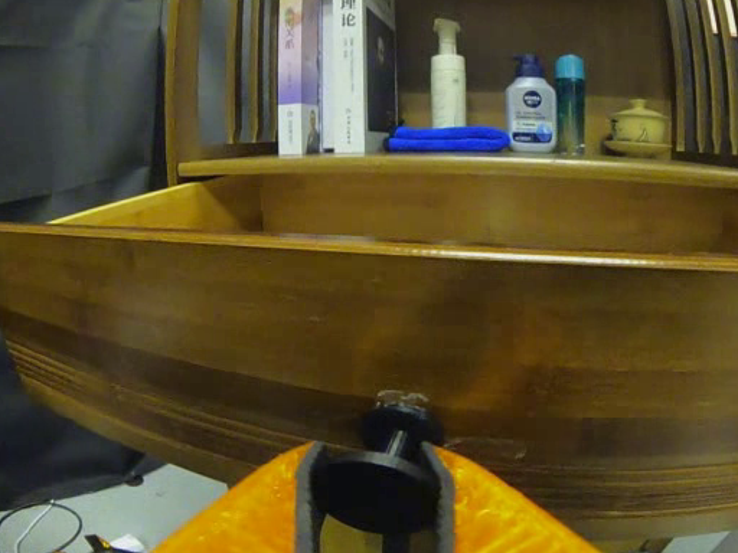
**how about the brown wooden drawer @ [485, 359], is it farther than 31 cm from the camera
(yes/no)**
no

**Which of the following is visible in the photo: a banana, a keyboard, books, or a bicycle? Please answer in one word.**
Books

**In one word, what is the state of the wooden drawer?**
Open

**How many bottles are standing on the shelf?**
There are three bottles standing on the shelf.

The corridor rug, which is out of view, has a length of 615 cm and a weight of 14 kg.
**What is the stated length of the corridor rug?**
615 cm

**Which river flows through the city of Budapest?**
The Danube flows through the city of Budapest.

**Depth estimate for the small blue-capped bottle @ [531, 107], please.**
The small blue-capped bottle @ [531, 107] sits about 50.3 cm away.

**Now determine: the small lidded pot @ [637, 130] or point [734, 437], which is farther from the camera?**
The small lidded pot @ [637, 130] is more distant.

